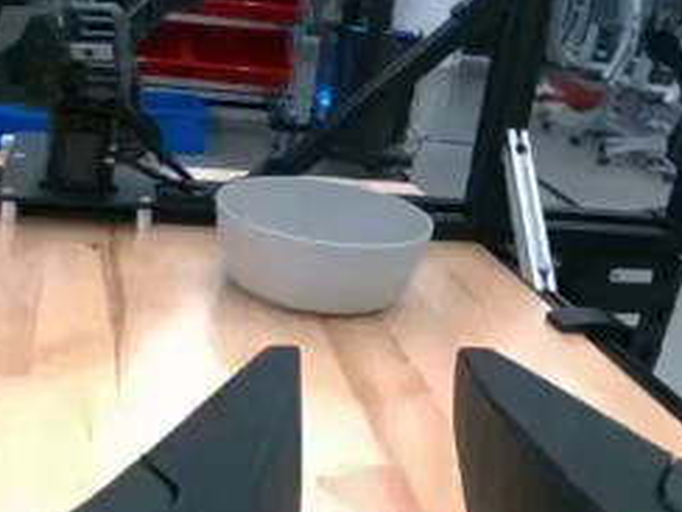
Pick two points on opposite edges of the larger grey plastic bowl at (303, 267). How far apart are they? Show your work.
Actual span ≈ 14.7 cm
Edges: (222, 244), (426, 244)
Span in pixels = 426 - 222 = 204 px
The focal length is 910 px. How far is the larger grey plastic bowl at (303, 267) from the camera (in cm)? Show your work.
Depth = focal length * actual span / span in pixels = 910 * 14.7 / 204 = 65.6 cm
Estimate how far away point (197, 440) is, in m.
0.080
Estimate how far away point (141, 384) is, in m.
0.522
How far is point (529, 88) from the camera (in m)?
0.809
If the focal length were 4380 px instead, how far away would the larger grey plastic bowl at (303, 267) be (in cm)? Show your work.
Depth = focal length * actual span / span in pixels = 4380 * 14.7 / 204 = 315.6 cm
